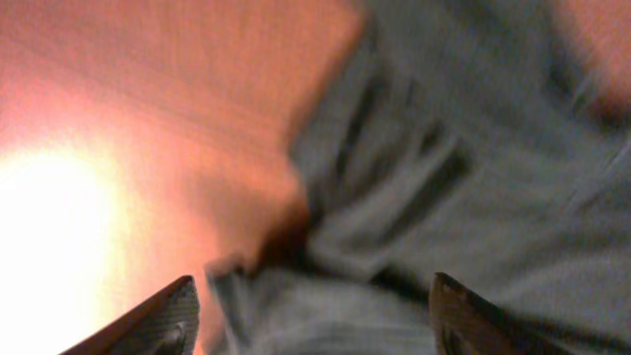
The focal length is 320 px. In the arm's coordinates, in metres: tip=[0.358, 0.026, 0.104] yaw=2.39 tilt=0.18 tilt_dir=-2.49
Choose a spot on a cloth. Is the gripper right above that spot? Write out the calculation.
Cloth: at (463, 167)
Where the gripper would land: (310, 183)
Error right in the picture: about 0.098 m
Error up in the picture: about 0.011 m
Picture right, in the arm's axes = (cos(yaw), sin(yaw)) = (cos(2.39), sin(2.39)) = (-0.731, 0.683)
Picture up, in the arm's axes = (-sin(yaw), cos(yaw)) = (-0.683, -0.731)
Move = error right * picture right + error up * picture up = 0.098 * (-0.731, 0.683) + 0.011 * (-0.683, -0.731) = (-0.079, 0.059) m
Target = tip + move = (0.358, 0.026) + (-0.079, 0.059) = (0.279, 0.085) m
Distance to move = sqrt((-0.079)^2 + 0.059^2) = 0.099 m
Lined up (within 0.02 m)? 0.099 >= 0.02, so no
